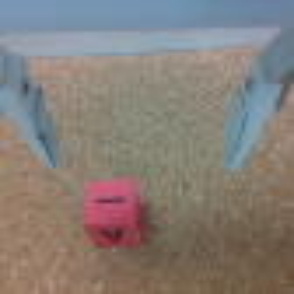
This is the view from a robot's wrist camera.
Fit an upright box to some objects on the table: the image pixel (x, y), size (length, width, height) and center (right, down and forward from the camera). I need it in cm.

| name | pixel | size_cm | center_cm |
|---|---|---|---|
| red cube | [113, 215] | [3.6, 3.5, 3.6] | [-2.2, 4.7, 26.1] |

